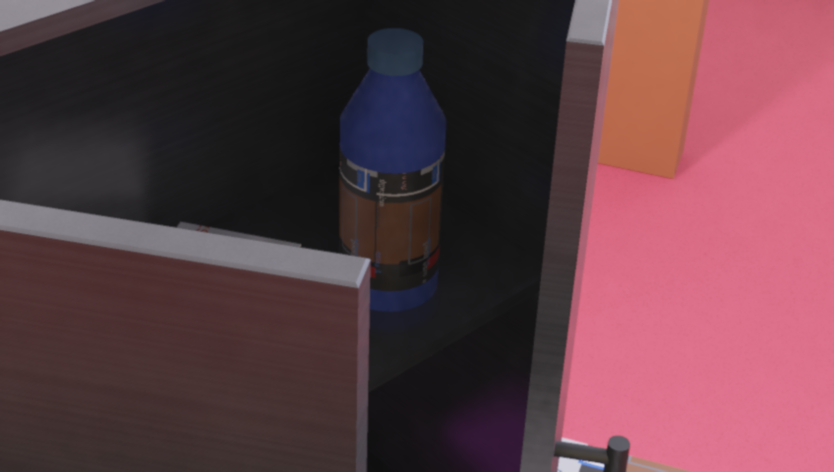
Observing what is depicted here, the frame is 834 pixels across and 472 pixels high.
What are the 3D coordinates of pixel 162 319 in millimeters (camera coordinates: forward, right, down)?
(422, -76, 25)

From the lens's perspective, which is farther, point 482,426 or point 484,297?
point 482,426

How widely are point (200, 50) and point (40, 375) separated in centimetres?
40.9

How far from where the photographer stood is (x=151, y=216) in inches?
33.84

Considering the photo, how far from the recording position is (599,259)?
2382 mm

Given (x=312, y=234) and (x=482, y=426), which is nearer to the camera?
(x=312, y=234)

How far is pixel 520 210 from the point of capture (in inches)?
34.25

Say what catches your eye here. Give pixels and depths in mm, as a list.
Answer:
- bottle [393, 173]: 773 mm

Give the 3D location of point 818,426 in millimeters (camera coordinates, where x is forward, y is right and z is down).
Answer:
(2063, 589, 279)

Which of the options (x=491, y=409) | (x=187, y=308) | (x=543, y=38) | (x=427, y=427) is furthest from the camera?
(x=427, y=427)

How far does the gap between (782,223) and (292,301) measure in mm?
2189

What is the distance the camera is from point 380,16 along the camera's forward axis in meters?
0.90

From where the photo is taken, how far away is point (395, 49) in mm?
751

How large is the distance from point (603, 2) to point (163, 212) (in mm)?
396

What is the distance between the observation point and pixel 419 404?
104.2 cm

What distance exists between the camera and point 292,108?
2.962 feet

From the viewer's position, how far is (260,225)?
0.90 meters

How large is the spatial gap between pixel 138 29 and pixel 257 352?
0.41 meters
